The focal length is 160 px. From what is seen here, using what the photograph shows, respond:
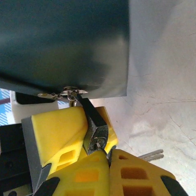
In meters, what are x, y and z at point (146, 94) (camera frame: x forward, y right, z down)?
(0.187, 0.058, -0.004)

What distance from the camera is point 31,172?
11.8 centimetres

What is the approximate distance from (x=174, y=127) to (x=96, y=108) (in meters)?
0.088

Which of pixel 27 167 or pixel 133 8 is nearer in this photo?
pixel 27 167

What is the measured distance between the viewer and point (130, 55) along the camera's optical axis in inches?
8.18

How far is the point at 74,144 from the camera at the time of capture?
9.7cm

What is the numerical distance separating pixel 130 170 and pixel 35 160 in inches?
2.52

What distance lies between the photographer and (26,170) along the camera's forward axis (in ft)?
0.453

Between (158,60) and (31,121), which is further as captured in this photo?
(158,60)

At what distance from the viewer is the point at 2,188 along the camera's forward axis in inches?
5.07

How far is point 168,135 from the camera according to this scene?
0.526 feet

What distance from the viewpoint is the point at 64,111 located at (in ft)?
0.332

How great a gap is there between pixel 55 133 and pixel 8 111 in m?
0.624

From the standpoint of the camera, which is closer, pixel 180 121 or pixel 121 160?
pixel 121 160

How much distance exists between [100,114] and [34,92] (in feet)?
0.174

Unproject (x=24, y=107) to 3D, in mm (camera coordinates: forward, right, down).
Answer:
(162, -73, 9)

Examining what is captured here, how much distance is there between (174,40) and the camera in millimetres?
138
